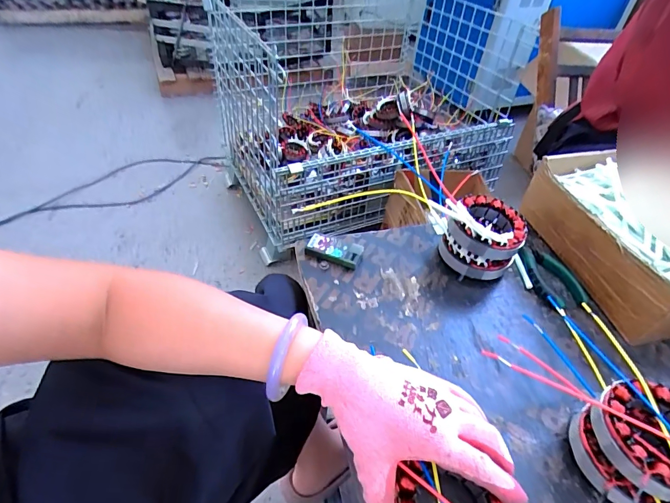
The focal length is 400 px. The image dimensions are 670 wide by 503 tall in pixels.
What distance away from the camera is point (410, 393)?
0.954 feet

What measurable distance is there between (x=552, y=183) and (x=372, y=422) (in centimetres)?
39.6

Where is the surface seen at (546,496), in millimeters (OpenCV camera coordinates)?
(173, 200, 331)

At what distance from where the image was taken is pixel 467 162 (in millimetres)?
1271

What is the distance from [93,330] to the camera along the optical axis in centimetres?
31.1

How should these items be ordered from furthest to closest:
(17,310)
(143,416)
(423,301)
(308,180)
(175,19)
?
(175,19)
(308,180)
(423,301)
(143,416)
(17,310)

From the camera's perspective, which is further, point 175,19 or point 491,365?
point 175,19

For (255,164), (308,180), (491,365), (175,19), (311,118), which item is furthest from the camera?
(175,19)

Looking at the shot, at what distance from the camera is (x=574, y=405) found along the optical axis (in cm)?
38.5

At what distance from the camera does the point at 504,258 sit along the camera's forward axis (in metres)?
0.452

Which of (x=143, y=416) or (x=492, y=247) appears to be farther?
(x=492, y=247)

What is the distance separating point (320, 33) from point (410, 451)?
221.4 centimetres

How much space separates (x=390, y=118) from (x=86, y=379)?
3.829 ft

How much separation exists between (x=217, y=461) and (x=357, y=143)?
3.145 ft

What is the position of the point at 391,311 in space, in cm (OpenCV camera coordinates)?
(6.3, 6.6, 44.7)

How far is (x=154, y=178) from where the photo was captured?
1.593 metres

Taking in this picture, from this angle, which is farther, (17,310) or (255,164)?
(255,164)

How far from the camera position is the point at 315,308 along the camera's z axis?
0.445m

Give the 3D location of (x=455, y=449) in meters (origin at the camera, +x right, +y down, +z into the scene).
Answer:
(0.082, 0.135, 0.277)

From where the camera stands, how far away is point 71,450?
1.029 ft

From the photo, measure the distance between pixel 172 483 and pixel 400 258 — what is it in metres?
0.332

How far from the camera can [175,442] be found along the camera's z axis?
0.327 metres

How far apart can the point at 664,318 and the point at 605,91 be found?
2.166ft
